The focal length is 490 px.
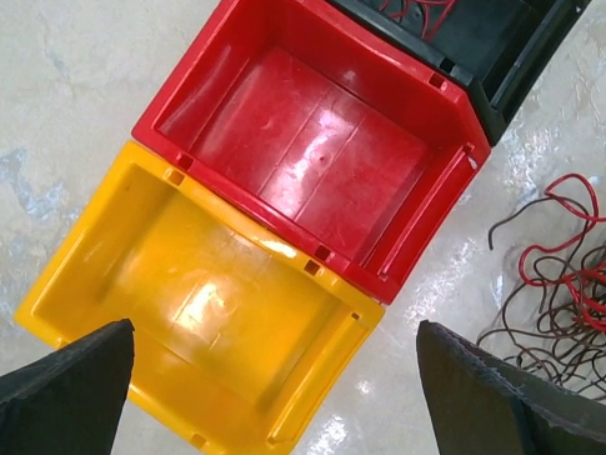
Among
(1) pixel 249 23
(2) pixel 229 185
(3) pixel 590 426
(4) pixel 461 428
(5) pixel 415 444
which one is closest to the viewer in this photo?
(3) pixel 590 426

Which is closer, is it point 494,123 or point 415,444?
point 494,123

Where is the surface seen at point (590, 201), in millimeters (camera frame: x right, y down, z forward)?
(202, -18, 342)

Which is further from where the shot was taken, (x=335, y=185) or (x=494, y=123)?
(x=335, y=185)

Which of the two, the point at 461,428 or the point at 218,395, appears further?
the point at 218,395

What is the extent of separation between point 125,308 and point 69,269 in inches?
2.91

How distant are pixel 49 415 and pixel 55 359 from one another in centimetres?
1.6

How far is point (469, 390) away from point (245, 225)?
0.588ft

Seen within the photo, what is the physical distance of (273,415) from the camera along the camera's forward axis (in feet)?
1.000

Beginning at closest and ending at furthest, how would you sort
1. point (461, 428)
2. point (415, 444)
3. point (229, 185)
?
point (461, 428)
point (229, 185)
point (415, 444)

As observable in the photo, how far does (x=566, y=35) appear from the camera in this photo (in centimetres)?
31.4

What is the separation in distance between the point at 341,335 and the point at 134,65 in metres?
0.236

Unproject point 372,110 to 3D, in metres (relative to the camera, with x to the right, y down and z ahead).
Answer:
(0.049, -0.081, 0.343)

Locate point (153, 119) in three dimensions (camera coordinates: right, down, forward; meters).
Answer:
(-0.082, -0.059, 0.267)

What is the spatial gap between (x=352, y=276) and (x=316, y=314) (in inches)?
3.03

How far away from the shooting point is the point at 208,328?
1.104 ft

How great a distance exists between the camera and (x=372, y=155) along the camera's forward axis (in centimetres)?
34.2

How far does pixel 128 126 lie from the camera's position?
346mm

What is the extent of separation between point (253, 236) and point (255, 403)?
135mm

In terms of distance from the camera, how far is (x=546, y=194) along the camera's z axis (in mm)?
342

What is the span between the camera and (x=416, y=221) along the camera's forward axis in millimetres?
297

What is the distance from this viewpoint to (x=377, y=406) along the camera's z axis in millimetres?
336

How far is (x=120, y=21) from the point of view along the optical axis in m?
0.350
